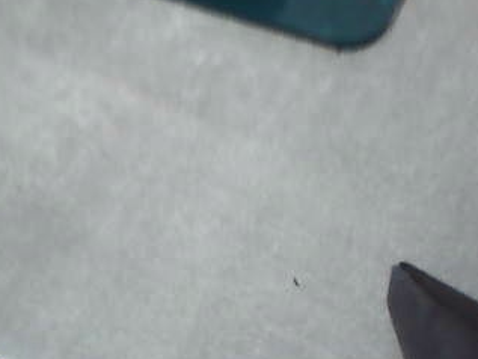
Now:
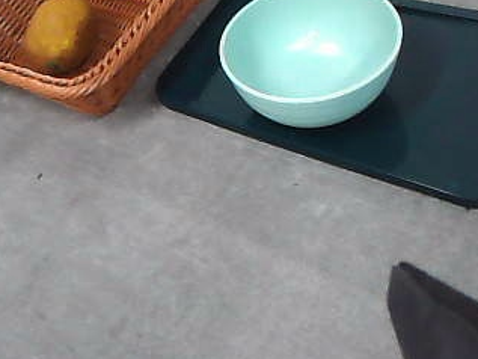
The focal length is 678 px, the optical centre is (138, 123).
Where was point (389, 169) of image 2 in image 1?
[268, 16]
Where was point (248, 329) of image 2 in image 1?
[127, 175]
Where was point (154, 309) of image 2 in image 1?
[34, 162]
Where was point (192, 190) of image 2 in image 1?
[72, 44]
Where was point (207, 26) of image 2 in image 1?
out of view
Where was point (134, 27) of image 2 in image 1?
out of view
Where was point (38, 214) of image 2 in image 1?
out of view
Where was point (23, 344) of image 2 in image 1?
out of view
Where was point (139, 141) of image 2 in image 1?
out of view
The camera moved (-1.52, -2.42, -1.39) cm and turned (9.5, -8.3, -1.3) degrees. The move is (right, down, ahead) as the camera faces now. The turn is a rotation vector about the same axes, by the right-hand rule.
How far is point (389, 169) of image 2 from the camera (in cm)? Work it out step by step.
Same point in image 1: (268, 16)
Lens distortion: small
Corrected for the turn = (268, 16) rotated by (-9.5, 8.3, 1.3) degrees = (373, 132)
Shift in y = 132 - 169 = -37 px
Pixels from centre = 132 - 123 = 9 px
Depth = (focal length * move down - pixels from centre * move ahead) / shift = (678 * (-2.42) - 9 * (-1.39)) / (-37) = (-1640.76 - (-12.51)) / (-37) = -1628.25 / (-37) = 44.0 cm
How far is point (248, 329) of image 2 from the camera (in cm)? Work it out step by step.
Same point in image 1: (127, 175)
Lens distortion: small
Corrected for the turn = (127, 175) rotated by (-9.5, 8.3, 1.3) degrees = (224, 293)
Shift in y = 293 - 329 = -36 px
Pixels from centre = 293 - 123 = 170 px
Depth = (focal length * move down - pixels from centre * move ahead) / shift = (678 * (-2.42) - 170 * (-1.39)) / (-36) = (-1640.76 - (-236.3)) / (-36) = -1404.46 / (-36) = 39.0 cm
